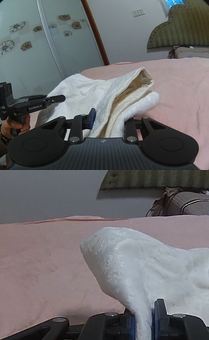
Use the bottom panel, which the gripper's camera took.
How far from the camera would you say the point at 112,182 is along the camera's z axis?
131.4 cm

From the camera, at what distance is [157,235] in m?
0.536

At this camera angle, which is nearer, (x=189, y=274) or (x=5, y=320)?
(x=189, y=274)

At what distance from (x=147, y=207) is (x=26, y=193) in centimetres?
74.3

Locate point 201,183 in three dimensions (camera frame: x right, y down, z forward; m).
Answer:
(0.568, -0.428, 1.292)

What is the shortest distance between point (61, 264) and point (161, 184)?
1048mm

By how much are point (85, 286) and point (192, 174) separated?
1.175 metres

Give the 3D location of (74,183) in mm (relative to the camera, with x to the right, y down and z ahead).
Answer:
(-187, -415, 1349)

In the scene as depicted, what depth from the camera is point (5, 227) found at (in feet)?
1.902

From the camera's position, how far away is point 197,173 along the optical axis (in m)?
1.269

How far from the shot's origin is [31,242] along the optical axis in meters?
0.507

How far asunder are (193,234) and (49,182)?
41.06 inches

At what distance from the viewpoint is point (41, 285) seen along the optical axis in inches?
14.12

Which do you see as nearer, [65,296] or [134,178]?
[65,296]

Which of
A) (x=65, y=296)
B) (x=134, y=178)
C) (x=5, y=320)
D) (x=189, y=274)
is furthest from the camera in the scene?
(x=134, y=178)

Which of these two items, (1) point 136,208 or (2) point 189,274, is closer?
(2) point 189,274

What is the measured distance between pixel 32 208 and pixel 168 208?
81.2 cm

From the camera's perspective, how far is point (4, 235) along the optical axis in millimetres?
529

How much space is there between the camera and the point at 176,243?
0.496m

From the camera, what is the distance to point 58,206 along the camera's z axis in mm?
1403

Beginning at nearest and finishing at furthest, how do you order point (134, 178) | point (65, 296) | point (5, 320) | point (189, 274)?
point (189, 274)
point (5, 320)
point (65, 296)
point (134, 178)

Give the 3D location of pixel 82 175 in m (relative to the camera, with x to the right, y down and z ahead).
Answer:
(-0.138, -0.457, 1.328)

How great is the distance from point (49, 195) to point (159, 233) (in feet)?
3.279
